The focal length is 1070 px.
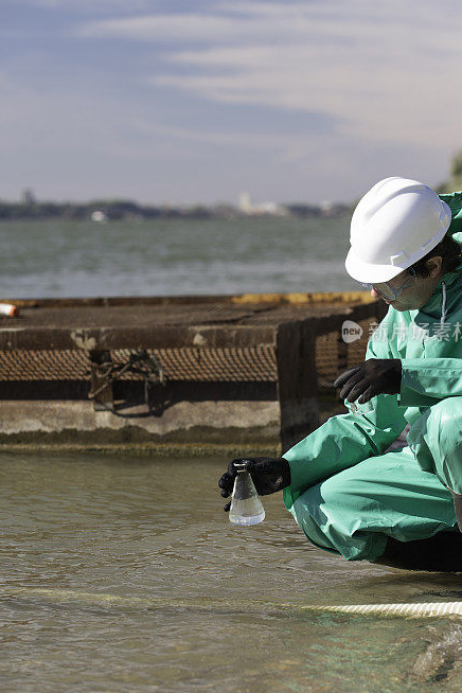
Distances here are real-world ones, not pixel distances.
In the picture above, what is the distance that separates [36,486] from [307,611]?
8.70 ft

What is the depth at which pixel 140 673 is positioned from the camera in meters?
3.16

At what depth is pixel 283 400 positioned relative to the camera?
647 centimetres

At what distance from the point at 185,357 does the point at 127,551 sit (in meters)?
2.10

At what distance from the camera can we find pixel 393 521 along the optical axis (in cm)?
376

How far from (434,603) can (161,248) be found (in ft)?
202

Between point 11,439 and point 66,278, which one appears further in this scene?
point 66,278

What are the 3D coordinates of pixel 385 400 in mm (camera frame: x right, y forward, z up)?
(551, 3833, -191)

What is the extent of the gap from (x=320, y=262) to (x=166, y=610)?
132 ft

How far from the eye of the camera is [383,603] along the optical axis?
12.5 feet

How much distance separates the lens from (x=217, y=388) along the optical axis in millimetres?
6598

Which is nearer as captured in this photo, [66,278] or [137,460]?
[137,460]

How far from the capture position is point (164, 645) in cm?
338

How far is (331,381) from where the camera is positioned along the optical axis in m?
7.89

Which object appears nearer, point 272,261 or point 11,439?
point 11,439

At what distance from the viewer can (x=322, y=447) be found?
392cm

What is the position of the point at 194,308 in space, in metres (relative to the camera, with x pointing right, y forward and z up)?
(-0.33, 9.55, 0.34)

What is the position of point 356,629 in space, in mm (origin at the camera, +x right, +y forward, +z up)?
(406, 3478, -916)

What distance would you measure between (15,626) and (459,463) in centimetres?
157

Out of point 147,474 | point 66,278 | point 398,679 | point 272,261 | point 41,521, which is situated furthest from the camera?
point 272,261

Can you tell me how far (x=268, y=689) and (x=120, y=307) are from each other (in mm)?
7453

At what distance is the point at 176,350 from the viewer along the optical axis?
6.51m

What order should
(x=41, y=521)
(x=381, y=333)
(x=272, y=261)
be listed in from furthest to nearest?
(x=272, y=261), (x=41, y=521), (x=381, y=333)
